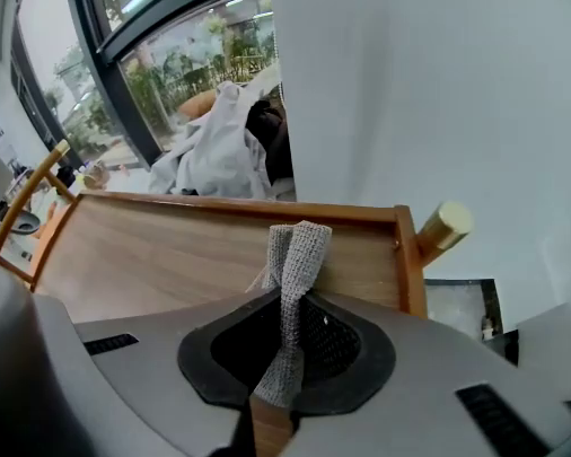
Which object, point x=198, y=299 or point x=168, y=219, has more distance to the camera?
Point x=168, y=219.

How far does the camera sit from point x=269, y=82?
0.528 m.

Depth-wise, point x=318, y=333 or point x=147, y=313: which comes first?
Point x=318, y=333.

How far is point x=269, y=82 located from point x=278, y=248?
0.718 m.

